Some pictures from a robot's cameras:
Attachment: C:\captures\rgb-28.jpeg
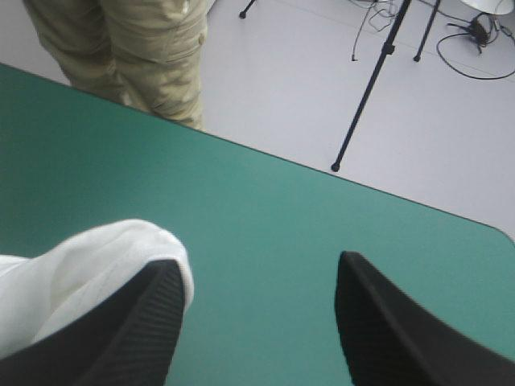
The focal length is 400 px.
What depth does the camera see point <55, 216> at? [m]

0.34 meters

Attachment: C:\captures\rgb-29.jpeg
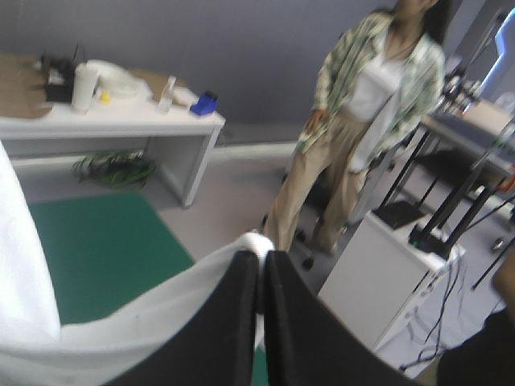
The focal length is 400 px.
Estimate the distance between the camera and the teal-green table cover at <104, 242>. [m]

0.88 meters

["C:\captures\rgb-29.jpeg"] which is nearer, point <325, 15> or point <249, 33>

point <249, 33>

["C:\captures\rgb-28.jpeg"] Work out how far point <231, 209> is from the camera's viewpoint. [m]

0.38 meters

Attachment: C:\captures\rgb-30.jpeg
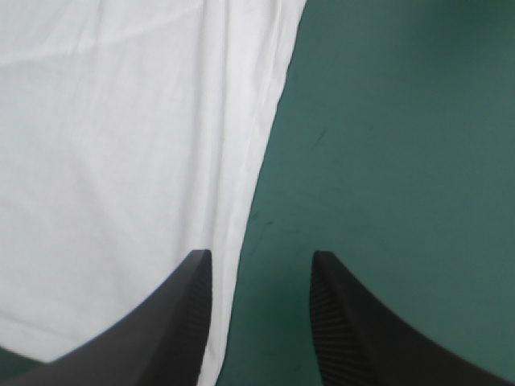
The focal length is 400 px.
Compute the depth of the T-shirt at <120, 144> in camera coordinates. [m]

0.32 meters

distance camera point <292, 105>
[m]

0.32 meters

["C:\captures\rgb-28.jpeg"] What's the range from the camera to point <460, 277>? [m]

0.39 meters

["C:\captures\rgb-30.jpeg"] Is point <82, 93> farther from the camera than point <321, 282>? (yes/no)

yes

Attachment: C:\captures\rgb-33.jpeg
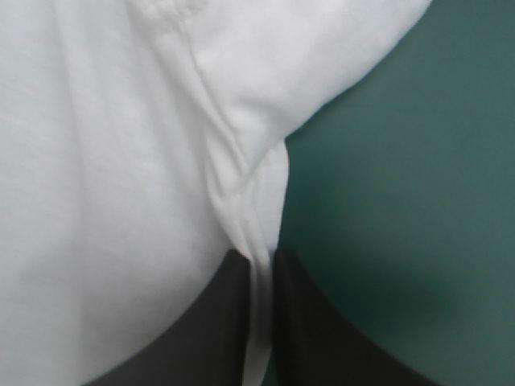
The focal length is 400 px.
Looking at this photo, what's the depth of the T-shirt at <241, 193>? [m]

0.12 meters

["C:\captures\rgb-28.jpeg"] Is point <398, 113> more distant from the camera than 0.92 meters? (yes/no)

yes

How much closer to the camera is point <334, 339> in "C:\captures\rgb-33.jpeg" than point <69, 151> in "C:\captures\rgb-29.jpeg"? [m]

2.38 meters

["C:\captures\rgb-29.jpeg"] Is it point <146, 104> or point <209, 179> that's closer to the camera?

point <146, 104>

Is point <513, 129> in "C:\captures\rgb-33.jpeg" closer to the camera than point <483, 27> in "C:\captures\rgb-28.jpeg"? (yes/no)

yes

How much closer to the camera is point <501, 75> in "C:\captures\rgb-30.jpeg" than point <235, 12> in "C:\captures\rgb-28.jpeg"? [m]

1.51 meters

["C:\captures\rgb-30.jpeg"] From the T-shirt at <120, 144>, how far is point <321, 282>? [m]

0.26 meters

